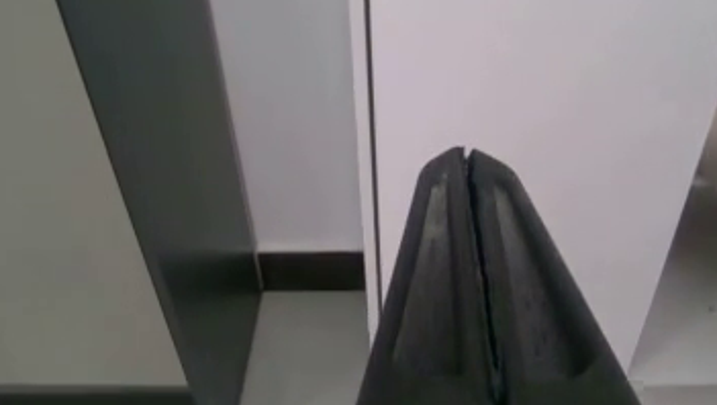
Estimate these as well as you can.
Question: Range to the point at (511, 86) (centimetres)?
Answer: The camera's distance to the point at (511, 86) comes out to 45.2 cm.

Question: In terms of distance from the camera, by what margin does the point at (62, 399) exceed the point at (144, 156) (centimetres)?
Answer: Subtracting the depth of the point at (144, 156) from that of the point at (62, 399) gives 21.2 cm.

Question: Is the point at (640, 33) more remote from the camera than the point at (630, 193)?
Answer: No.

